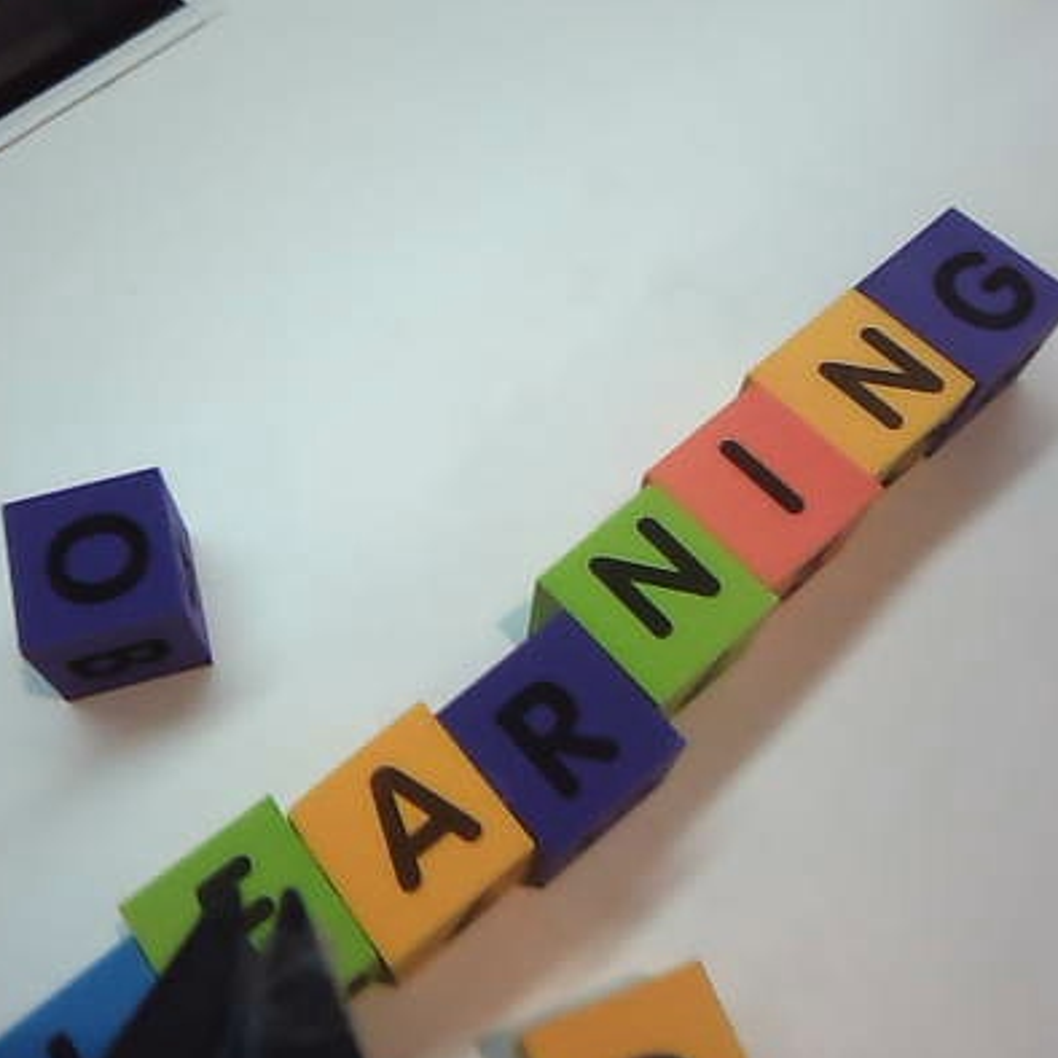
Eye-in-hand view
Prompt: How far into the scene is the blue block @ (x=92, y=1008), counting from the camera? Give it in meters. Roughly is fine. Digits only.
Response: 0.31

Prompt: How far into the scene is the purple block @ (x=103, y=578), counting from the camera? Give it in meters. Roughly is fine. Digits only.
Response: 0.36

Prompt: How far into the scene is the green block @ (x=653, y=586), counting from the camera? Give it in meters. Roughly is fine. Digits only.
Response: 0.33

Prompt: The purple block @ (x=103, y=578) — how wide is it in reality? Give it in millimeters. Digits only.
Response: 54

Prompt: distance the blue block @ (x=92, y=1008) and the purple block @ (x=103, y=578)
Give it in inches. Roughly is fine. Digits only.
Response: 5

